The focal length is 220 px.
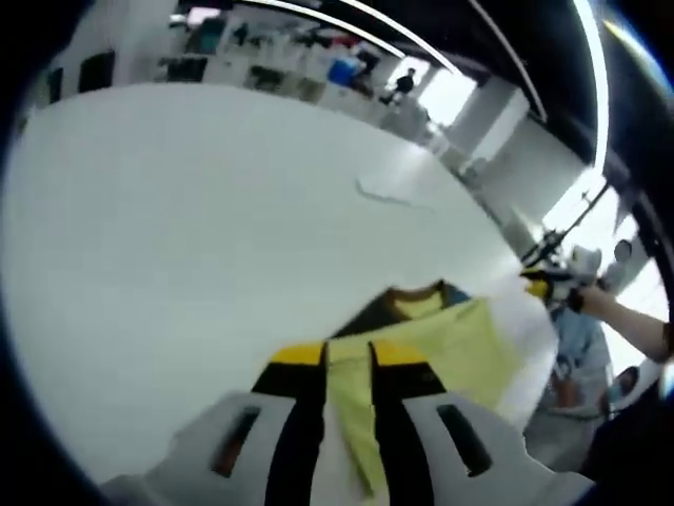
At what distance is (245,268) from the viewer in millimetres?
226

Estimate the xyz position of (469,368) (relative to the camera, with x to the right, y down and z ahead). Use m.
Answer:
(0.180, 0.176, 0.255)

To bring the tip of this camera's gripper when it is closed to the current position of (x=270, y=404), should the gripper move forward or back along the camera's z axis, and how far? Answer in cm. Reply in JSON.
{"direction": "back", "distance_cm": 6.7}

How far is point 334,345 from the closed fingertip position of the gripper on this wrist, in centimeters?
9.7

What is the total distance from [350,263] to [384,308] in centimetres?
7.7

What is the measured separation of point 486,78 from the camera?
2936 millimetres

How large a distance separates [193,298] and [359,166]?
475 millimetres

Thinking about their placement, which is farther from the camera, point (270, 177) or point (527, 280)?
point (527, 280)

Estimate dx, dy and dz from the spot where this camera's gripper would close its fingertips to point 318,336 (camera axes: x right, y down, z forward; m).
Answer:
(-0.025, 0.041, 0.090)

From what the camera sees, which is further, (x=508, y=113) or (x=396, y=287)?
(x=508, y=113)

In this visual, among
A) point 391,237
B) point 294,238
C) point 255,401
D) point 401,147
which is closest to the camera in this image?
point 255,401

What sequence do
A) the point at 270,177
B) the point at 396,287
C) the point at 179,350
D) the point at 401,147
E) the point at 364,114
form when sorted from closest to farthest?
the point at 179,350
the point at 396,287
the point at 270,177
the point at 401,147
the point at 364,114

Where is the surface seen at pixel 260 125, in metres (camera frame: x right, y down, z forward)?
(-0.208, -0.296, 0.463)

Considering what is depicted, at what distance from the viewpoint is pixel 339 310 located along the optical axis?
0.25 m

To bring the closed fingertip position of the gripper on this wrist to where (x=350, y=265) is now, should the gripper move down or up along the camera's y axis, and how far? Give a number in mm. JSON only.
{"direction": "up", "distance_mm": 26}

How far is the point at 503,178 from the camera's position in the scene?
369.9 centimetres

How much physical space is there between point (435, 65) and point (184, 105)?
601.3 centimetres

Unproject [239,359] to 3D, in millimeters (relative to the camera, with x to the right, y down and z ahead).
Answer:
(-93, 99, 163)

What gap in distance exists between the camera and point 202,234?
22.3 cm

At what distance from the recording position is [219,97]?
1.639 ft

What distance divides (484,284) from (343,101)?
2.19 metres

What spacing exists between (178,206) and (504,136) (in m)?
5.11

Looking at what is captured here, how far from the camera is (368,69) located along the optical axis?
3851 millimetres

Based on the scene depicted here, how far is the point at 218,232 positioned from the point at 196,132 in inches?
11.28

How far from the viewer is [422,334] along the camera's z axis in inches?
10.33

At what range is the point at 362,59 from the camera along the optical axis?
12.056 ft

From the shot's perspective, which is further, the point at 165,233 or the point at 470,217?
the point at 470,217
